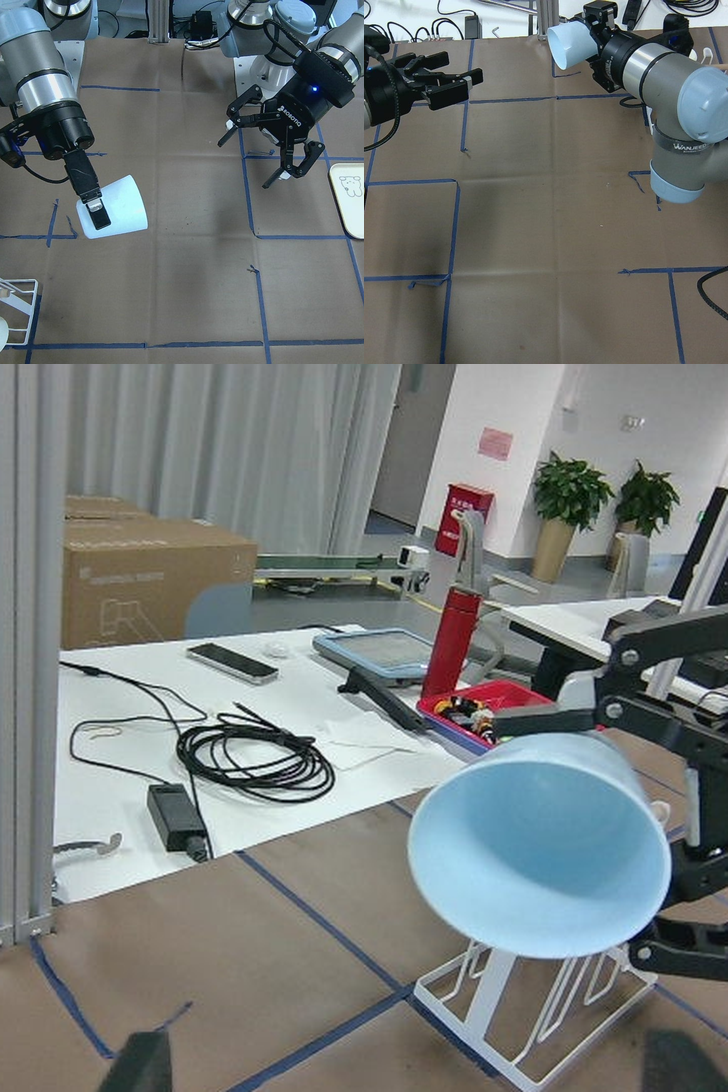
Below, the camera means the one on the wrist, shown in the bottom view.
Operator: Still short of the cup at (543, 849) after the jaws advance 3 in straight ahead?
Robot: Yes
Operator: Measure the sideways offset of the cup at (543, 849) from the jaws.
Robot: Right 2.7 in
